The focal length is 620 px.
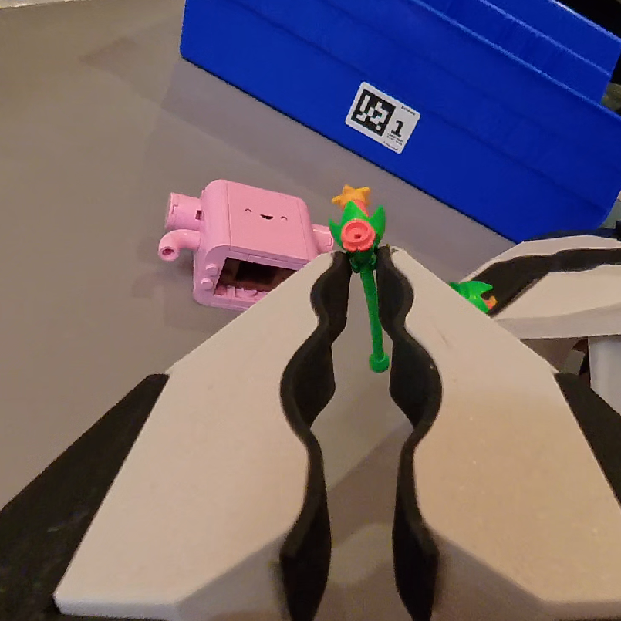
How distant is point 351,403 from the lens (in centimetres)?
25.7

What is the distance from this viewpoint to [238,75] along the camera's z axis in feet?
1.313

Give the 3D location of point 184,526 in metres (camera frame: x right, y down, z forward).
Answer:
(-0.014, 0.025, 0.073)

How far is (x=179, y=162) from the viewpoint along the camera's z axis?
0.331m

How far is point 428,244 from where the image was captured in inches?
14.30

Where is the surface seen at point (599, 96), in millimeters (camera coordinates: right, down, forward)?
(244, -178, 496)

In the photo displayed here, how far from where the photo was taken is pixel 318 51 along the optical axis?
367 millimetres

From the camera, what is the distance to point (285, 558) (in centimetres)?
6.9

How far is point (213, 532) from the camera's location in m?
0.073

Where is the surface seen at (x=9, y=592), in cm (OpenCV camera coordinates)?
(-3.1, 2.9, 6.8)

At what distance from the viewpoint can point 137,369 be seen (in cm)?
23.3

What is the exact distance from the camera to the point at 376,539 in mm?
217
